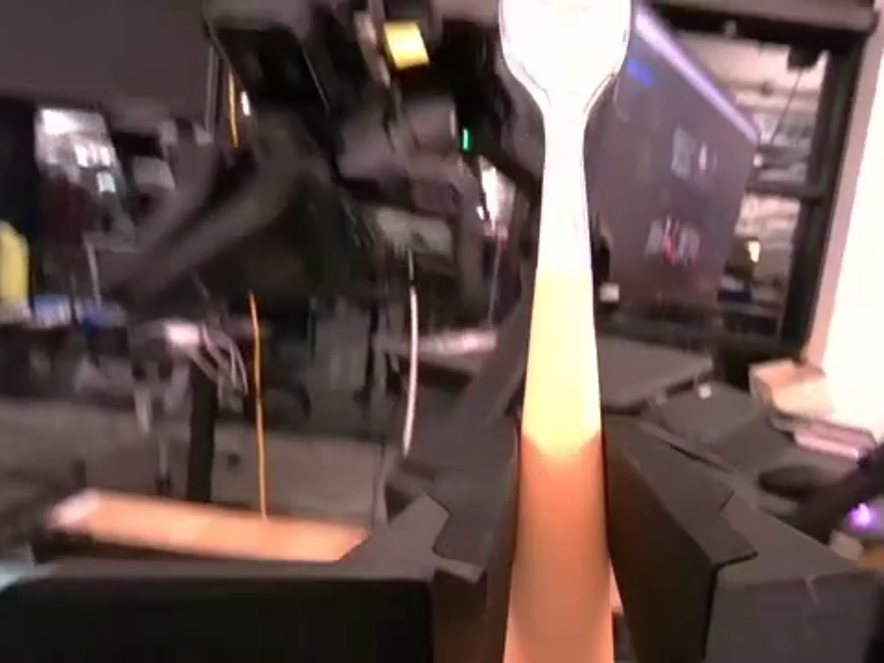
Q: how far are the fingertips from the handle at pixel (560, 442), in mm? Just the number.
12
